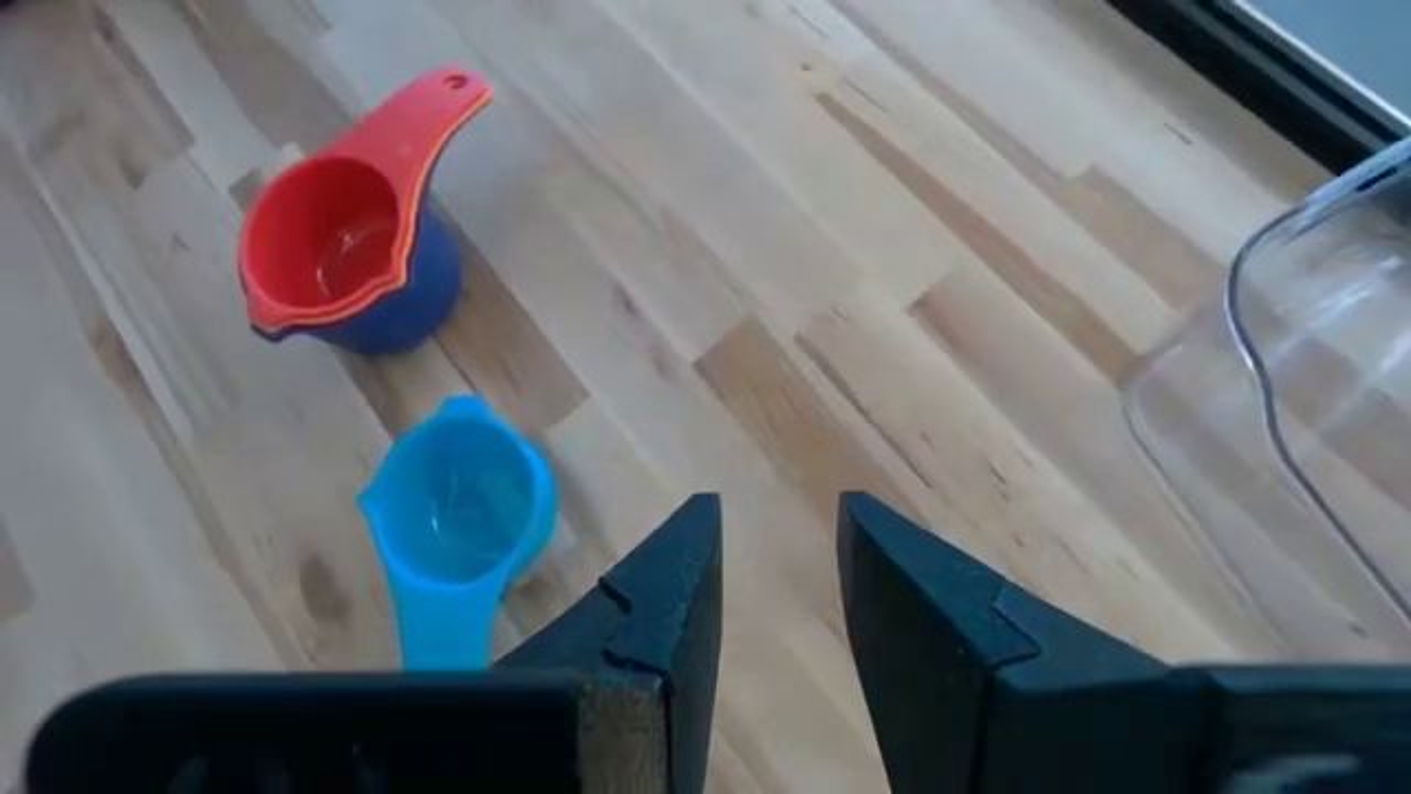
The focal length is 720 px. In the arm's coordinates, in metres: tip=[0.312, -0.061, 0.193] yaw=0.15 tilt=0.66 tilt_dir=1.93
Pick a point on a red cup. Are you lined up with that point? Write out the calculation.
Red cup: at (327, 228)
Spot straight below the gripper: (820, 577)
Error right in the image ≈ -0.221 m
Error up in the image ≈ 0.158 m
Image right, in the arm's axes = (cos(yaw), sin(yaw)) = (cos(0.15), sin(0.15)) = (0.989, 0.149)
Image up, in the arm's axes = (-sin(yaw), cos(yaw)) = (-0.149, 0.989)
Move = error right · image right + error up · image up = -0.221 · (0.989, 0.149) + 0.158 · (-0.149, 0.989) = (-0.242, 0.123) m
Goal = tip + move = (0.312, -0.061) + (-0.242, 0.123) = (0.070, 0.062) m
Length of the move = √((-0.242)² + 0.123²) = 0.271 m
Lined up (within 0.02 m)? 0.271 ≥ 0.02, so no
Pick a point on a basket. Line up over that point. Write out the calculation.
Basket: at (1323, 356)
Spot straight below the gripper: (820, 577)
Error right in the image ≈ 0.213 m
Error up in the image ≈ 0.087 m
Image right, in the arm's axes = (cos(yaw), sin(yaw)) = (cos(0.15), sin(0.15)) = (0.989, 0.149)
Image up, in the arm's axes = (-sin(yaw), cos(yaw)) = (-0.149, 0.989)
Move = error right · image right + error up · image up = 0.213 · (0.989, 0.149) + 0.087 · (-0.149, 0.989) = (0.198, 0.118) m
Goal = tip + move = (0.312, -0.061) + (0.198, 0.118) = (0.510, 0.057) m
Length of the move = √(0.198² + 0.118²) = 0.230 m
Already lined up (within 0.02 m)? 0.230 ≥ 0.02, so no
